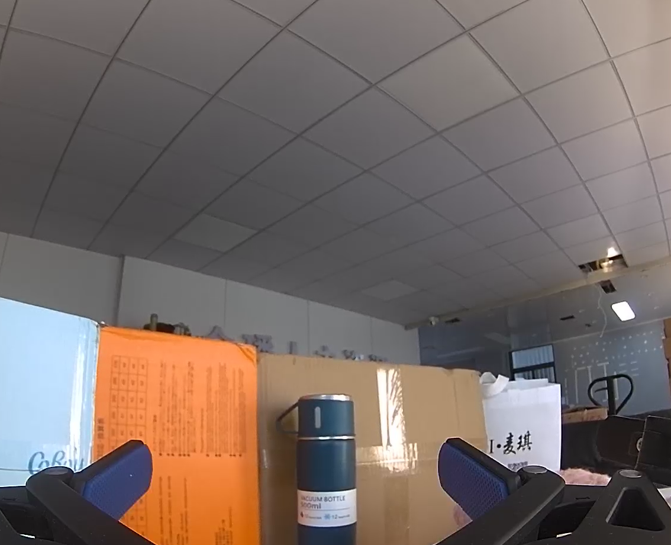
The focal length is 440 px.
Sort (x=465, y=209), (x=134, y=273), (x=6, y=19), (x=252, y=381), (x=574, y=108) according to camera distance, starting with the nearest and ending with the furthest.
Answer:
1. (x=252, y=381)
2. (x=6, y=19)
3. (x=574, y=108)
4. (x=465, y=209)
5. (x=134, y=273)

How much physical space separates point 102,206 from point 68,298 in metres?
0.98

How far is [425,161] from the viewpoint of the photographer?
2.79 m

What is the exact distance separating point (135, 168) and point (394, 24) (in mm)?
1859

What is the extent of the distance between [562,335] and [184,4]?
6.24 metres

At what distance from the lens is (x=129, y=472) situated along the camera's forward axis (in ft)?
0.35

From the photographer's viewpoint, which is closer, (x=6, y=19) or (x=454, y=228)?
(x=6, y=19)

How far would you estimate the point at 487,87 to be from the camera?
6.987 ft

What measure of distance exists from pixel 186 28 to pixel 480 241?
3046 millimetres

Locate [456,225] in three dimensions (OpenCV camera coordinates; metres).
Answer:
(1.011, -0.406, 3.600)

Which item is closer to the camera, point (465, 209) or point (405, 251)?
point (465, 209)

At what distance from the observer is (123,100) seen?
206.7 cm

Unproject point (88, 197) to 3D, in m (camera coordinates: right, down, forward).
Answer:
(-1.794, -0.611, 2.870)

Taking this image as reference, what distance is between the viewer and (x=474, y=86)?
2.13m

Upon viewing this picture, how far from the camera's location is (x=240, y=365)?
474 mm

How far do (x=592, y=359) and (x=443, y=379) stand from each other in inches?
240.73

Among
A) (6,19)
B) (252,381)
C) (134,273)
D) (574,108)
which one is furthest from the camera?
(134,273)

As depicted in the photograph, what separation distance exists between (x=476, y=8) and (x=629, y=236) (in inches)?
120.65

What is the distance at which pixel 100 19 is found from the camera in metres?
1.54

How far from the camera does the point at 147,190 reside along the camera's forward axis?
9.517 feet

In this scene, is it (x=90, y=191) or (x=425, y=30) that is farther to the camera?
(x=90, y=191)

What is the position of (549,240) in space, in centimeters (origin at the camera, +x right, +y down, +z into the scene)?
(202.1, -35.4, 382.3)

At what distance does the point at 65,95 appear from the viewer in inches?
75.77
